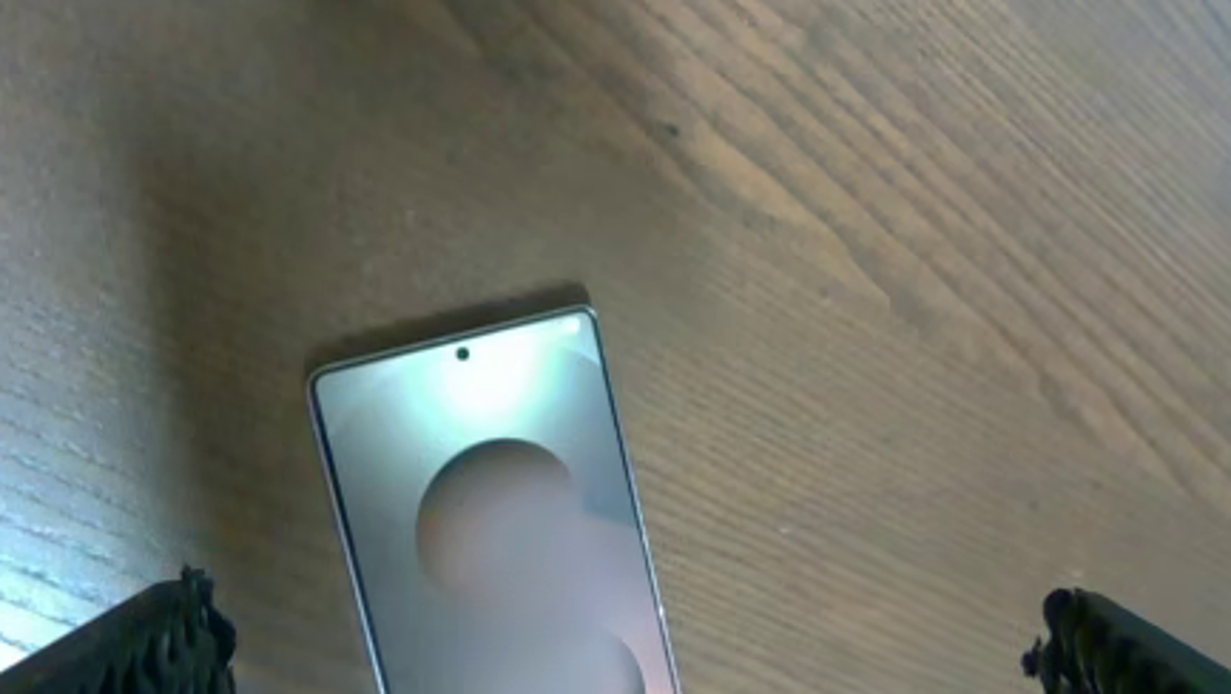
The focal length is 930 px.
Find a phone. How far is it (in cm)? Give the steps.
Location: (490, 527)
Edges: (364, 627), (650, 562)
Apparent size = sqrt((650 - 364)^2 + (627 - 562)^2) = 293 px
True size: about 7.7 cm
Distance = focal length * true size / apparent size = 930 * 7.7 / 293 = 24.4 cm
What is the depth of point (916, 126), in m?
0.332
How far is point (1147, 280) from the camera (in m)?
0.393
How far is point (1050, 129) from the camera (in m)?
0.367
